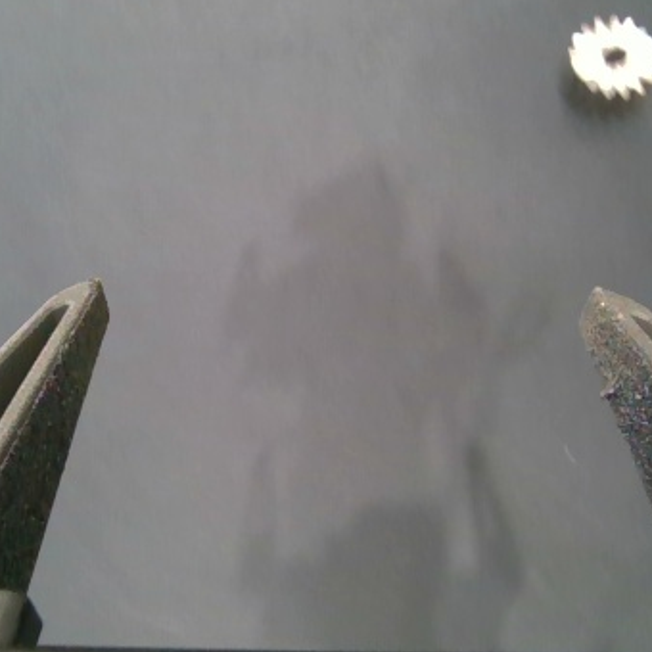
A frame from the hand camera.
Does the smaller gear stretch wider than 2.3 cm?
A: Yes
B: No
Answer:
A
